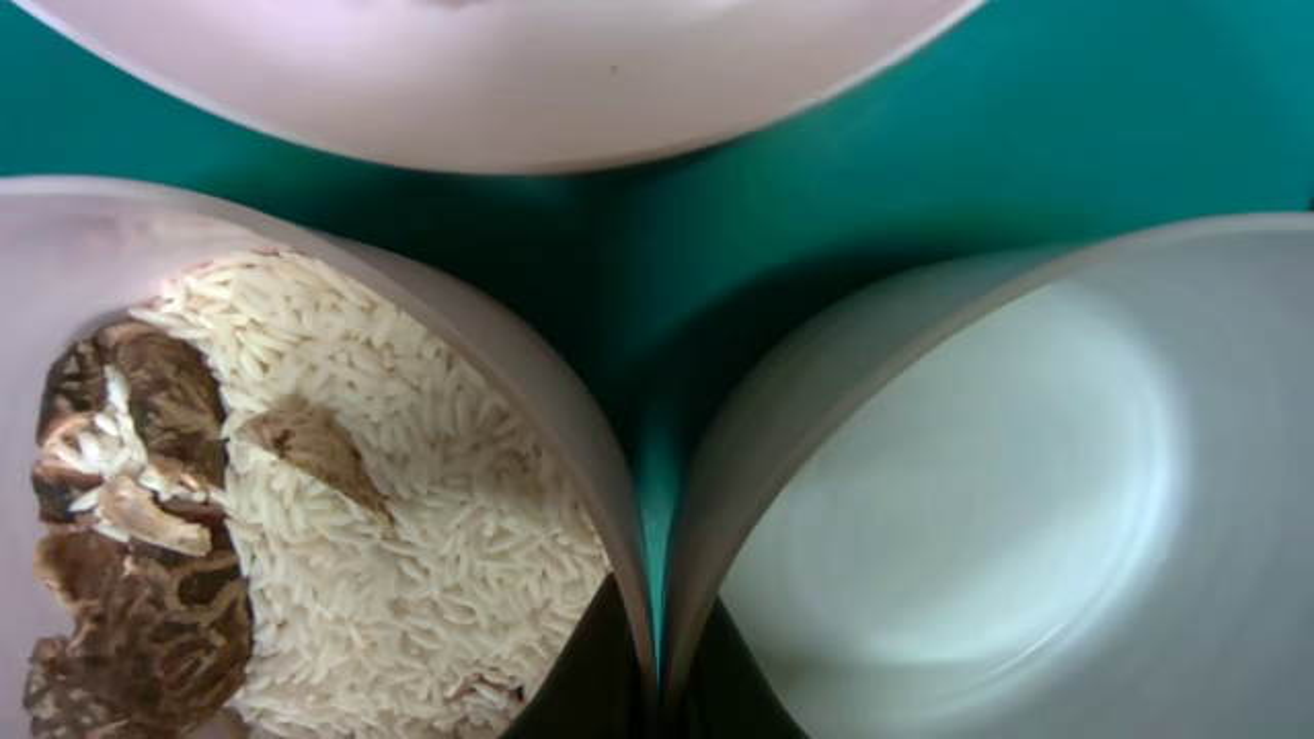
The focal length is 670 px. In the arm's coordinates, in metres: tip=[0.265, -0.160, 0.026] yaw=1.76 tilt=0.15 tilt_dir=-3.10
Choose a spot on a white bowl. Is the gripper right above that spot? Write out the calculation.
White bowl: at (462, 85)
Going straight down, the gripper lands at: (649, 492)
Error right in the picture ≈ -0.029 m
Error up in the picture ≈ 0.072 m
Picture right, in the arm's axes = (cos(yaw), sin(yaw)) = (cos(1.76), sin(1.76)) = (-0.188, 0.982)
Picture up, in the arm's axes = (-sin(yaw), cos(yaw)) = (-0.982, -0.188)
Move = error right × picture right + error up × picture up = -0.029 × (-0.188, 0.982) + 0.072 × (-0.982, -0.188) = (-0.065, -0.042) m
Goal = tip + move = (0.265, -0.160) + (-0.065, -0.042) = (0.200, -0.202) m
Distance to move = √((-0.065)² + (-0.042)²) = 0.077 m
Lined up (within 0.02 m)? 0.077 ≥ 0.02, so no
